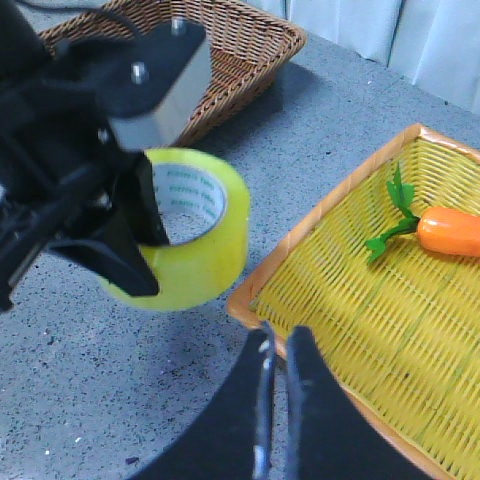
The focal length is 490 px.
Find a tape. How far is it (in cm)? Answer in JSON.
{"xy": [197, 185], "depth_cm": 33.8}
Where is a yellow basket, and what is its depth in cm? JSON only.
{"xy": [422, 335], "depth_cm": 40.6}
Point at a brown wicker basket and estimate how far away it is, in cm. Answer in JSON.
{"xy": [253, 42], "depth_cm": 63.2}
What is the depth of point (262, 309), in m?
0.367
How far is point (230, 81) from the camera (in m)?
0.613
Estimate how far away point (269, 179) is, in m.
0.527
